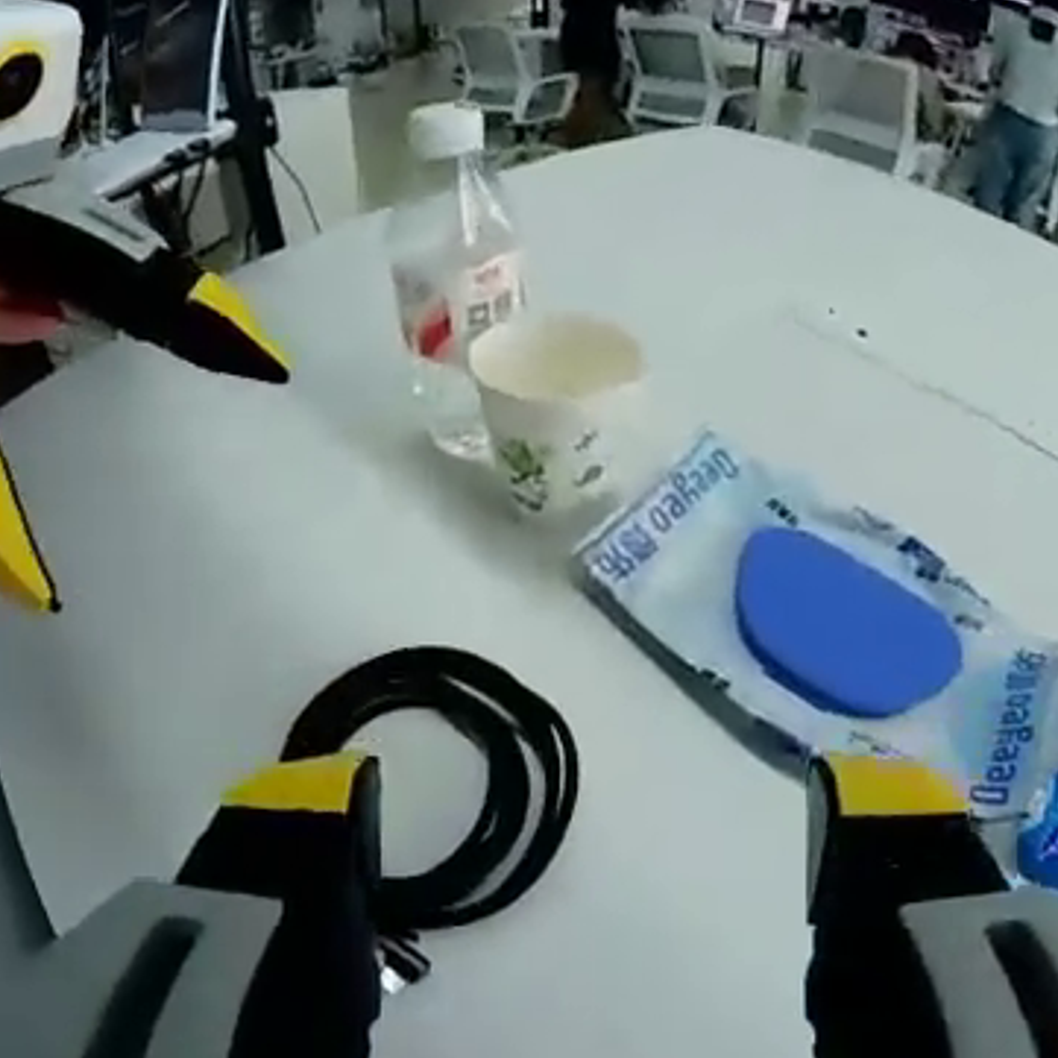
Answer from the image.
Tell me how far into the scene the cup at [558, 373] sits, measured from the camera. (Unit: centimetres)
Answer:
approximately 25.9 cm
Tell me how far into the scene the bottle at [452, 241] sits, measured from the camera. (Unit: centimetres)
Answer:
approximately 24.0 cm
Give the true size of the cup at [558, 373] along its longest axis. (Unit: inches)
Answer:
approximately 3.5 in
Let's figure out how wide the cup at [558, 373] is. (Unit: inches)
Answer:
approximately 2.2 in
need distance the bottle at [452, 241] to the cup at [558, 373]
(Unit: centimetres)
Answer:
approximately 7.2 cm
